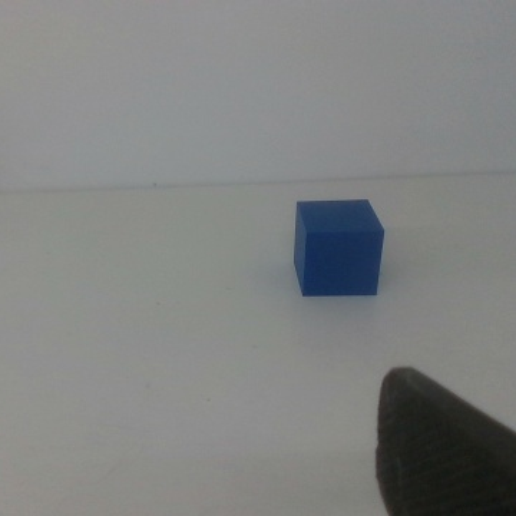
Holding the camera still, in which sideways direction must the blue cube at (x=337, y=247) be moved to be centred in the image?

left

If the gripper travels 72 centimetres the way it's pointing, do its fingertips pass the point level with the blue cube at (x=337, y=247)?

yes

